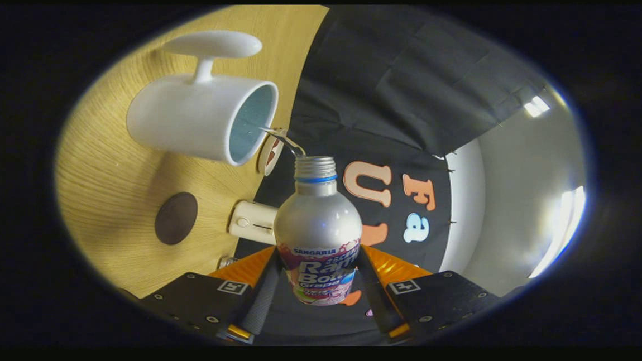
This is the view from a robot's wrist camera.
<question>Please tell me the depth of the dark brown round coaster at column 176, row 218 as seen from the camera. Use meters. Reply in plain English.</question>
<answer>About 0.178 meters from the camera.</answer>
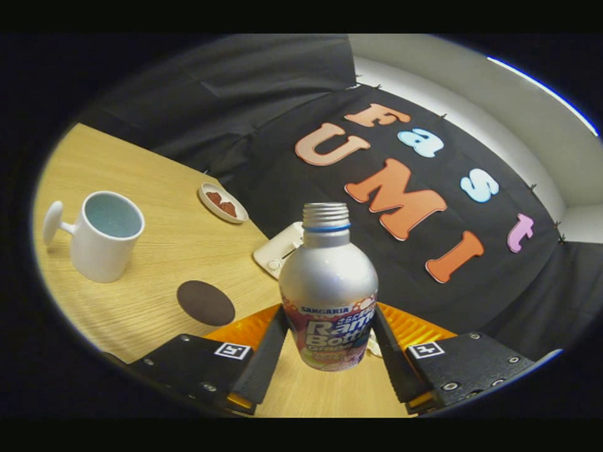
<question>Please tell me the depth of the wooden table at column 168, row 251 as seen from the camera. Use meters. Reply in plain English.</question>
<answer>About 0.271 meters from the camera.</answer>
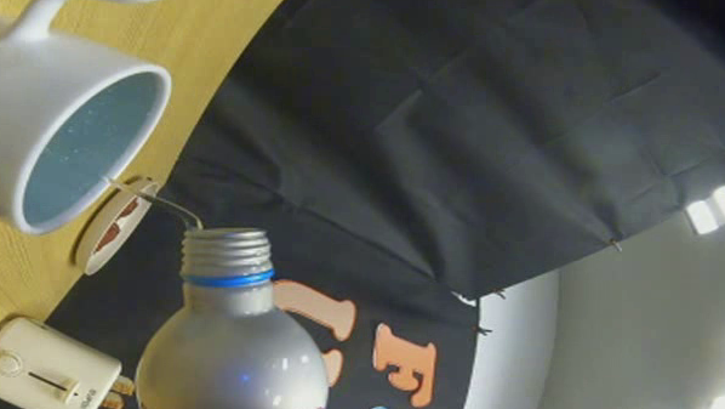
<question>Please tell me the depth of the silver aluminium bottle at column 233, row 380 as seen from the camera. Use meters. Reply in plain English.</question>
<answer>About 0.089 meters from the camera.</answer>
